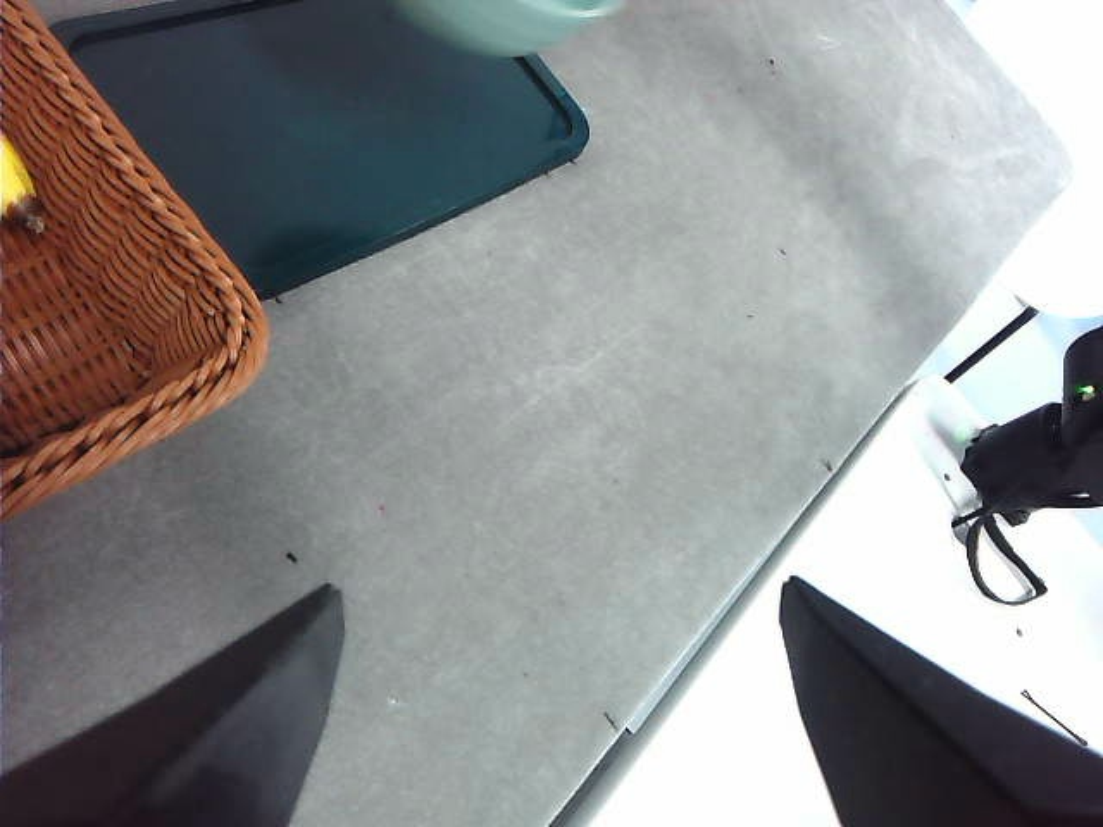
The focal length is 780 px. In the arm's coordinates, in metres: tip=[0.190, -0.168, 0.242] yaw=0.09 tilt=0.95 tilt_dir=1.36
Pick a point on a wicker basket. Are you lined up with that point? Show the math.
Wicker basket: at (135, 331)
Spot straight below the gripper: (346, 764)
Error right in the picture ≈ -0.110 m
Error up in the picture ≈ 0.152 m
Picture right, in the arm's axes = (cos(yaw), sin(yaw)) = (cos(0.09), sin(0.09)) = (0.996, 0.090)
Picture up, in the arm's axes = (-sin(yaw), cos(yaw)) = (-0.090, 0.996)
Move = error right × picture right + error up × picture up = -0.110 × (0.996, 0.090) + 0.152 × (-0.090, 0.996) = (-0.123, 0.141) m
Target = tip + move = (0.190, -0.168) + (-0.123, 0.141) = (0.067, -0.027) m
Distance to move = √((-0.123)² + 0.141²) = 0.187 m
Lined up (within 0.02 m)? 0.187 ≥ 0.02, so no
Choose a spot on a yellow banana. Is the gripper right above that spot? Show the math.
Yellow banana: at (21, 205)
Spot straight below the gripper: (346, 764)
Error right in the picture ≈ -0.152 m
Error up in the picture ≈ 0.175 m
Picture right, in the arm's axes = (cos(yaw), sin(yaw)) = (cos(0.09), sin(0.09)) = (0.996, 0.090)
Picture up, in the arm's axes = (-sin(yaw), cos(yaw)) = (-0.090, 0.996)
Move = error right × picture right + error up × picture up = -0.152 × (0.996, 0.090) + 0.175 × (-0.090, 0.996) = (-0.167, 0.161) m
Target = tip + move = (0.190, -0.168) + (-0.167, 0.161) = (0.023, -0.007) m
Distance to move = √((-0.167)² + 0.161²) = 0.232 m
Lined up (within 0.02 m)? 0.232 ≥ 0.02, so no
